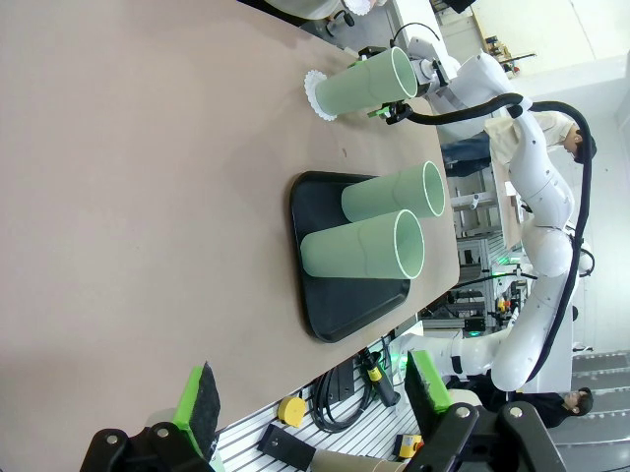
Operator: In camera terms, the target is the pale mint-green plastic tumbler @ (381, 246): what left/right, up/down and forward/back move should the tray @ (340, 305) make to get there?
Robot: right by 36 millimetres / up by 99 millimetres / back by 160 millimetres
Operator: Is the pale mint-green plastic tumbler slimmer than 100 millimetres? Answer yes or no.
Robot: yes
